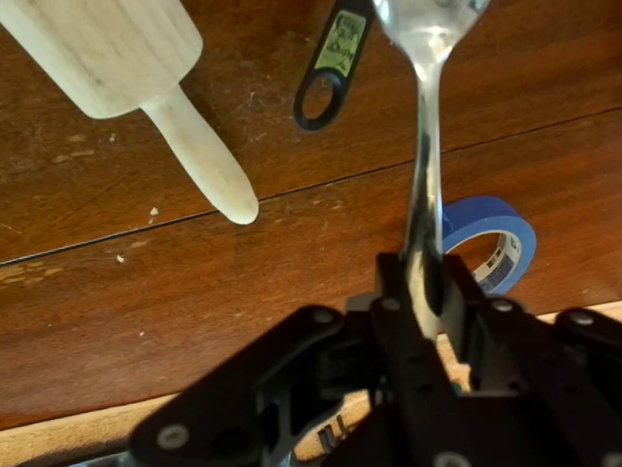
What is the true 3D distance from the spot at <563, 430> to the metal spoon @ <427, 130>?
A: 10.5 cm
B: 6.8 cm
A
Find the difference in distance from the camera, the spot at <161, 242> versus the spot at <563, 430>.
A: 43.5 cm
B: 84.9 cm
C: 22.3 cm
C
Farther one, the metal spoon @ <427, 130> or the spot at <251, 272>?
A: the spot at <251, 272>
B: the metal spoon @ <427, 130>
A
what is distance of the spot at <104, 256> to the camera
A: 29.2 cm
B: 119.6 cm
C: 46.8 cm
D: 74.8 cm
A
